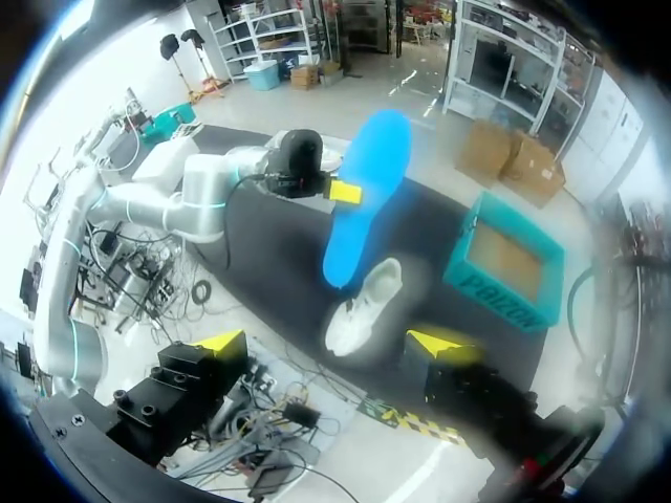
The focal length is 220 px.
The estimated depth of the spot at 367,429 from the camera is 100.6 cm.
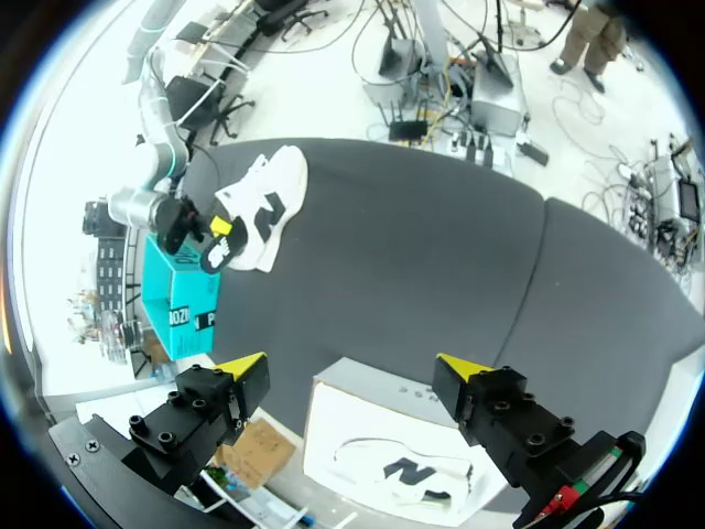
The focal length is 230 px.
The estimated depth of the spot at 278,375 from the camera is 50.2 cm.
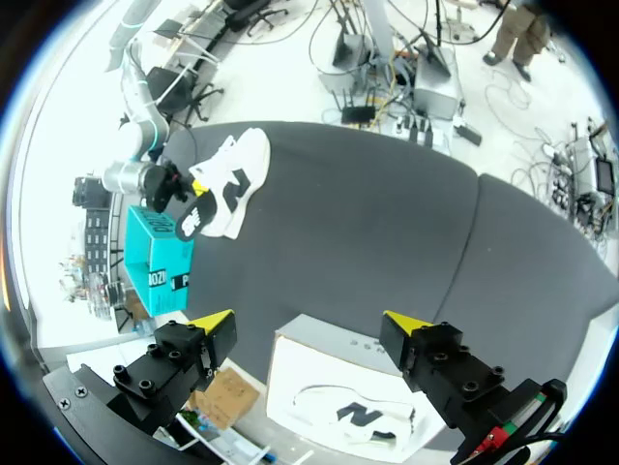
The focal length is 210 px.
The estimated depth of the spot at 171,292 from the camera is 55.5 cm.
